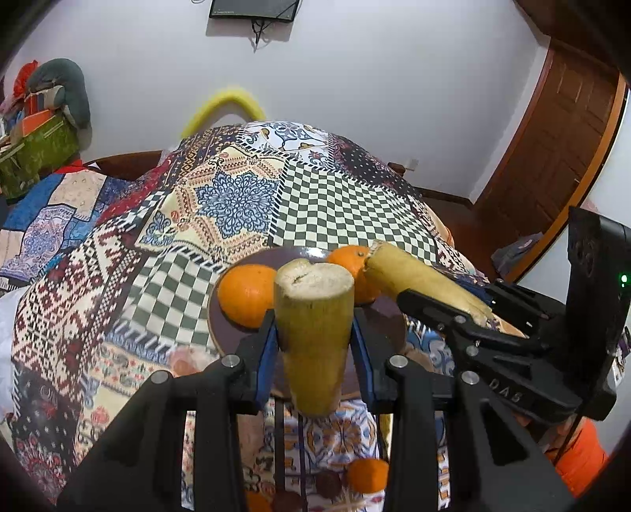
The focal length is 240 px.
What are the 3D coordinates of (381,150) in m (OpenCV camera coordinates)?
(0.425, -0.678, 1.448)

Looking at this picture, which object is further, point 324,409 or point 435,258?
point 435,258

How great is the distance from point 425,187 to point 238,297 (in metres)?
1.940

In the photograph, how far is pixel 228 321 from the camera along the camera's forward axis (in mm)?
199

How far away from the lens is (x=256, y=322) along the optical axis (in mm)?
192

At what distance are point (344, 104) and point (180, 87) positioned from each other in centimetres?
89.1

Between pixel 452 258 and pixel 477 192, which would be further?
pixel 477 192

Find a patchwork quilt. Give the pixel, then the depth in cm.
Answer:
[236, 205], 32.7 cm

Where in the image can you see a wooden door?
[552,165]

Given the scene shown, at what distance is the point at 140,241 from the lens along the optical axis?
0.232 metres

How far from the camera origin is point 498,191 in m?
1.595

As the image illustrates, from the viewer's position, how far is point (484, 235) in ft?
5.658

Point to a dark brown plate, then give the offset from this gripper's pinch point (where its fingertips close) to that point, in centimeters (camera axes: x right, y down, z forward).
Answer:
[221, 326], offset (-8.1, 2.7, 6.0)

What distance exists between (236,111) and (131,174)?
698 millimetres

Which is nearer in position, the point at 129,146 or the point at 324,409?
the point at 324,409

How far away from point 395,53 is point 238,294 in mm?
1445

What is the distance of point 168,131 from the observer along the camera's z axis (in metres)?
1.011

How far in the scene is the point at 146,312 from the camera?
16.7cm

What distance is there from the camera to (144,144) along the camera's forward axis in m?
1.005

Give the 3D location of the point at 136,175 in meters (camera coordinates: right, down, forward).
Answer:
(-0.564, -0.246, 0.579)
